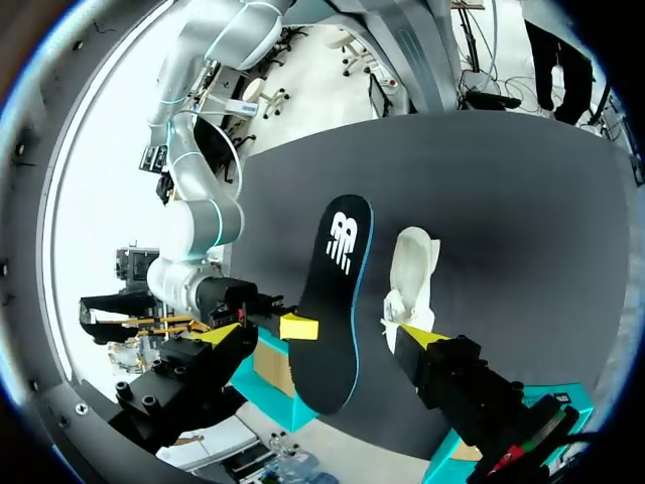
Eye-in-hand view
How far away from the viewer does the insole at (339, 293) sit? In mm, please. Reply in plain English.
Relative to the camera, the insole at (339, 293) sits at a depth of 206 millimeters.
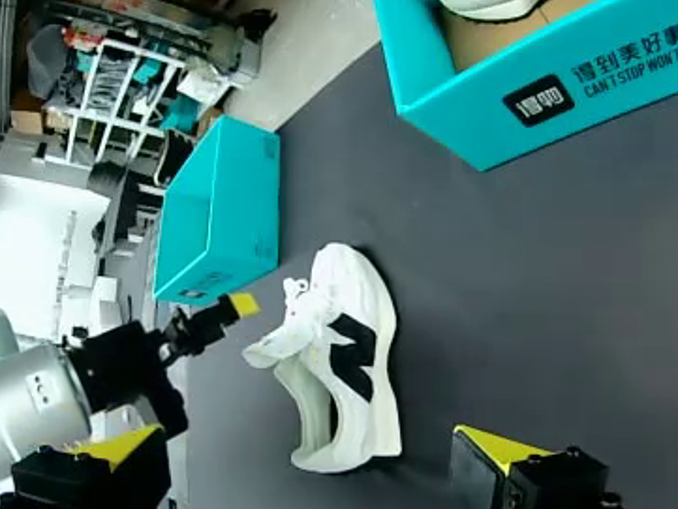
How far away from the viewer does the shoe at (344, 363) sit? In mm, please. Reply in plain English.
Relative to the camera, the shoe at (344, 363) sits at a depth of 420 millimeters.
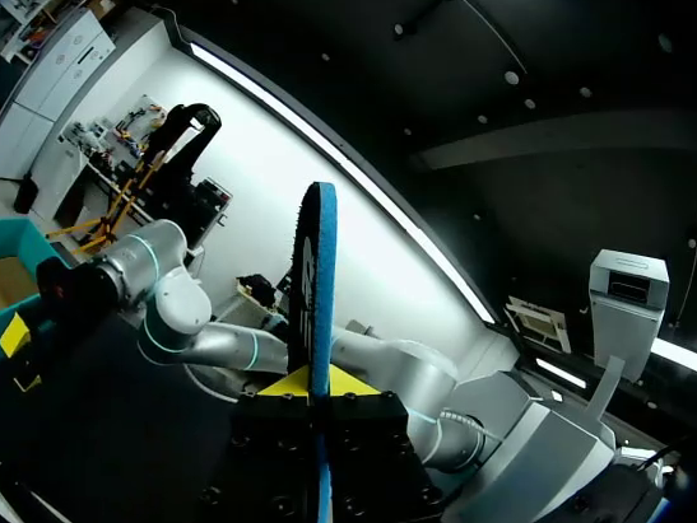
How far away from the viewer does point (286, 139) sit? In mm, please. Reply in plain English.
Relative to the camera, point (286, 139) sits at a depth of 2944 millimeters.
